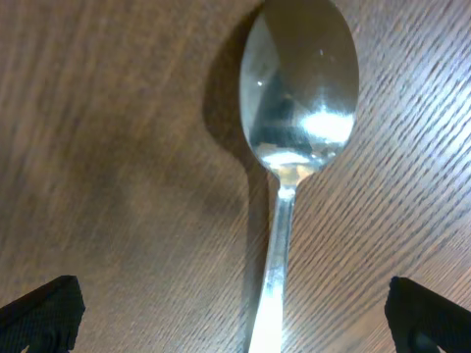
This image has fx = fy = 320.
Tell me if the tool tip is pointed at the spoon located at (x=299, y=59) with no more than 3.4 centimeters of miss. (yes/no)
no

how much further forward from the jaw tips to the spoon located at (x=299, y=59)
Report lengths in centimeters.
4.2 centimeters

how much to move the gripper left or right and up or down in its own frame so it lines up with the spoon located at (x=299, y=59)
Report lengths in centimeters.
right: 2.3 centimeters, up: 6.2 centimeters

